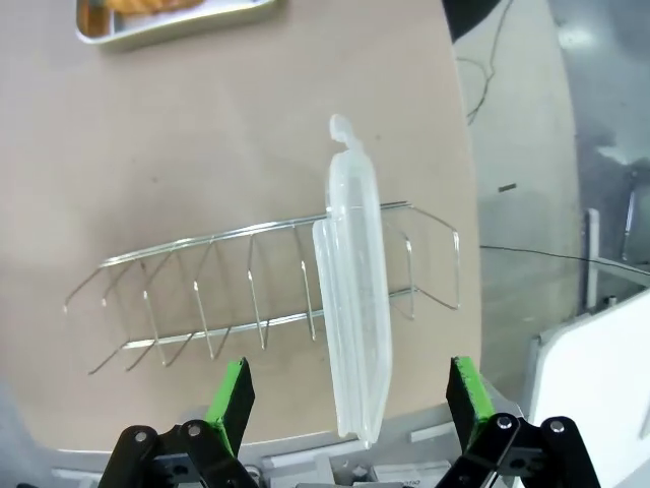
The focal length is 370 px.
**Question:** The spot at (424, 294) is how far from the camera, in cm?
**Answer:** 36.6

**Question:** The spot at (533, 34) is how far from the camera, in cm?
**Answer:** 119.6

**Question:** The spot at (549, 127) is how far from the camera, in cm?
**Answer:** 128.3

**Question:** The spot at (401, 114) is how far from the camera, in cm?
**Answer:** 32.7

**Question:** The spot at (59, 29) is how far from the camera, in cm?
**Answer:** 25.5

